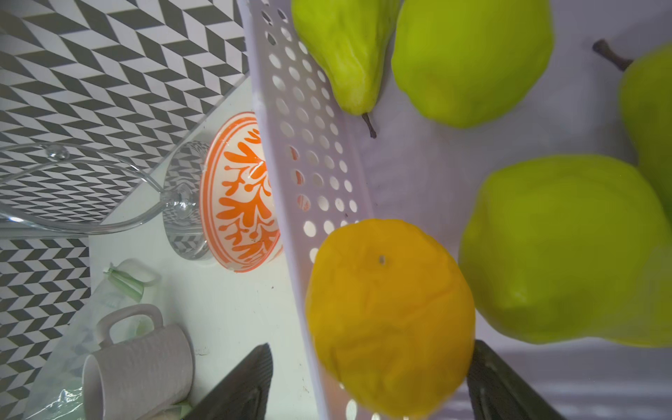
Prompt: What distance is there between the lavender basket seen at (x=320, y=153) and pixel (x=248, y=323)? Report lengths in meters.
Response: 0.20 meters

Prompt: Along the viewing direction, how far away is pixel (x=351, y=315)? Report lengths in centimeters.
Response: 7 centimeters

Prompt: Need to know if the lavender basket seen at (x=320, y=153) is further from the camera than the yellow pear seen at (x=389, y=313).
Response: yes

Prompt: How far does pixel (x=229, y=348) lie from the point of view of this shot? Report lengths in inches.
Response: 11 inches

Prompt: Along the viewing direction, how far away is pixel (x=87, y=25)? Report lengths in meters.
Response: 0.22 meters

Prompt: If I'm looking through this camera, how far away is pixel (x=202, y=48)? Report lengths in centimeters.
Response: 25 centimeters

